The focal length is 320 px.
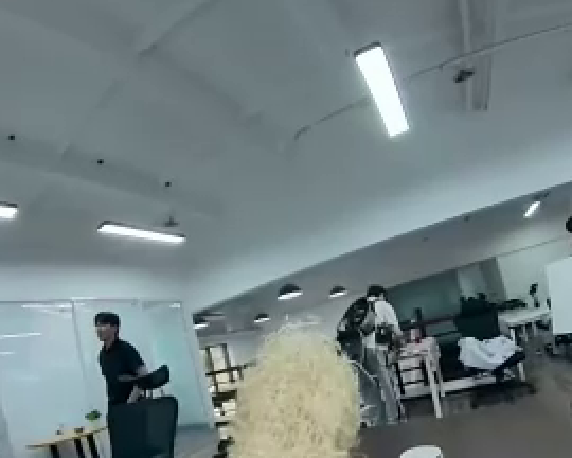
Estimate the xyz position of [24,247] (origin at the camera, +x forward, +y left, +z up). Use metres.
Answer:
(3.664, 3.470, -0.026)

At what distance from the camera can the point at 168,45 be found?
2.78 metres

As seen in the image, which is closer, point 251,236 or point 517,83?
point 517,83

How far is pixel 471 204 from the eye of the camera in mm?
3804

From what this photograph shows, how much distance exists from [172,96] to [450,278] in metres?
5.48

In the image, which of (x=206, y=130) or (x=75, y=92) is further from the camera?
(x=206, y=130)

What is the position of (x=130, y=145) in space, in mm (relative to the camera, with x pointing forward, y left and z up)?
(3747, 1825, 1065)

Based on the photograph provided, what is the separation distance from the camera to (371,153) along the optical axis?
180.04 inches

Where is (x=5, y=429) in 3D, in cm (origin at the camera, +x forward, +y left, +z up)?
(232.3, 310.3, -190.0)

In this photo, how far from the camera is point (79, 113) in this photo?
3.08 metres

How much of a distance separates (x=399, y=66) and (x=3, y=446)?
5822mm

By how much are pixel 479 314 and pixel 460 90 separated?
269.6 cm

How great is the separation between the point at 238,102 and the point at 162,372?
295.1 centimetres

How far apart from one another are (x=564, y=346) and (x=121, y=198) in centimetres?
686.6

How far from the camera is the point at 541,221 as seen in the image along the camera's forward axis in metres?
5.34

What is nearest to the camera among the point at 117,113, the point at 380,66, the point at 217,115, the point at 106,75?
the point at 380,66

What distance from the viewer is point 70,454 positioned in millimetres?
2591

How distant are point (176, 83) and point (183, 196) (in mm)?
2063

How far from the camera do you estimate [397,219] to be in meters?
4.24

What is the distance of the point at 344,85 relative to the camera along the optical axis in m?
3.62

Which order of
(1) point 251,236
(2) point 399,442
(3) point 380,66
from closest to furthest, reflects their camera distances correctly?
(2) point 399,442
(3) point 380,66
(1) point 251,236

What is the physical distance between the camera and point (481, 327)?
3159mm

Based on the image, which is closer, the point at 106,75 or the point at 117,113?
the point at 106,75
